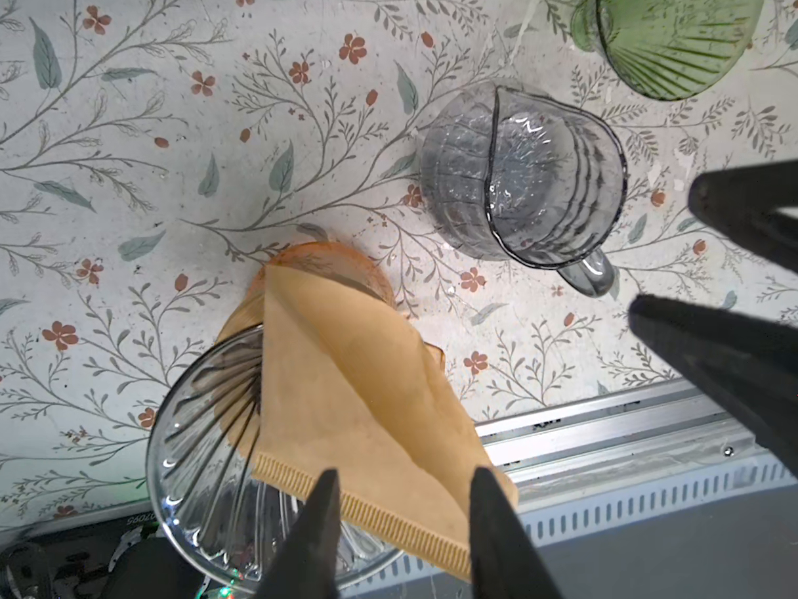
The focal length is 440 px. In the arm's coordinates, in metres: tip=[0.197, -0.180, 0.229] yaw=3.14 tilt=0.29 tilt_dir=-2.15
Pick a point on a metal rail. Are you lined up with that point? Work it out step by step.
Metal rail: pixel (625, 428)
Going straight down, the gripper lands at: (348, 254)
Offset right in the picture: about 0.235 m
Offset up in the picture: about -0.162 m
Picture right, in the arm's axes = (cos(yaw), sin(yaw)) = (cos(3.14), sin(3.14)) = (-1.000, 0.002)
Picture up, in the arm's axes = (-sin(yaw), cos(yaw)) = (-0.002, -1.000)
Move = offset right * picture right + offset up * picture up = 0.235 * (-1.000, 0.002) + (-0.162) * (-0.002, -1.000) = (-0.235, 0.162) m
Goal = tip + move = (0.197, -0.180) + (-0.235, 0.162) = (-0.038, -0.018) m
Distance to move = sqrt((-0.235)^2 + 0.162^2) = 0.285 m
Lined up (within 0.02 m)? 0.285 >= 0.02, so no
